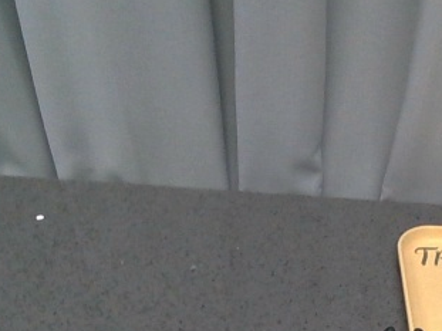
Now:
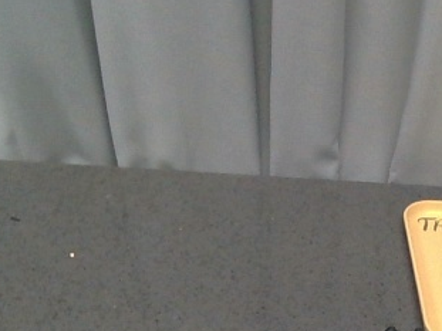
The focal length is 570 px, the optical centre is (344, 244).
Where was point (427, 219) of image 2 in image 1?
[426, 249]
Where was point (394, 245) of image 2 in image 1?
[385, 284]
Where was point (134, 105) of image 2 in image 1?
[72, 107]
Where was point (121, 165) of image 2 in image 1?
[61, 177]
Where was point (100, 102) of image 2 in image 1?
[32, 103]
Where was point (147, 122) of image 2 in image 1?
[88, 127]
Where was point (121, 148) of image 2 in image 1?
[60, 157]
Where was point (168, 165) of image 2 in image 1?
[118, 178]
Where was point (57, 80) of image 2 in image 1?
out of view
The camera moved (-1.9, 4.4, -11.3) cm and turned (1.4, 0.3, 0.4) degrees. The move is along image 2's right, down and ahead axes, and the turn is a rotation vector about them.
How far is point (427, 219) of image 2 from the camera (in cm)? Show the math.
Same point in image 1: (426, 249)
Lens distortion: small
With the camera's turn undone = (426, 249) rotated by (-1.4, -0.3, -0.4) degrees = (423, 262)
Shift in y = 262 - 219 = 43 px
Pixels from centre = 262 - 244 = 18 px
Depth = (focal length * move down - pixels from centre * move ahead) / shift = (570 * 4.4 - 18 * (-11.3)) / 43 = (2508 - (-203.4)) / 43 = 2711.4 / 43 = 63.1 cm
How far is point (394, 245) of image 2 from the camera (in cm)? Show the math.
Same point in image 1: (385, 284)
Lens distortion: small
With the camera's turn undone = (385, 284) rotated by (-1.4, -0.3, -0.4) degrees = (382, 298)
Shift in y = 298 - 245 = 53 px
Pixels from centre = 298 - 244 = 54 px
Depth = (focal length * move down - pixels from centre * move ahead) / shift = (570 * 4.4 - 54 * (-11.3)) / 53 = (2508 - (-610.2)) / 53 = 3118.2 / 53 = 58.8 cm
